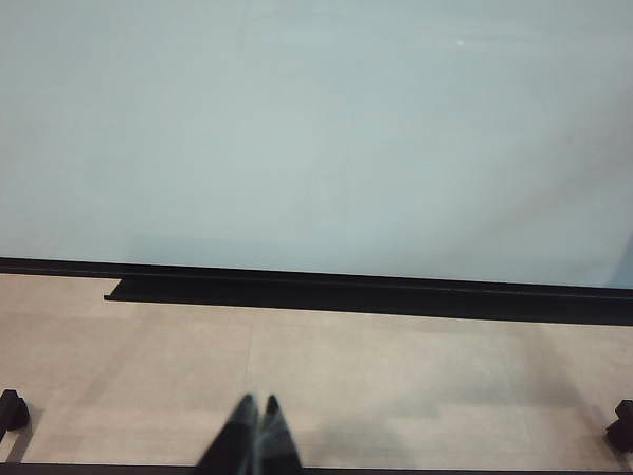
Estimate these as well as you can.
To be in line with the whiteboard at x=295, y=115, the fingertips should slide 0.1 centimetres to the right.
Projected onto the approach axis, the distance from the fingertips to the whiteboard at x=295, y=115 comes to 25.1 centimetres.
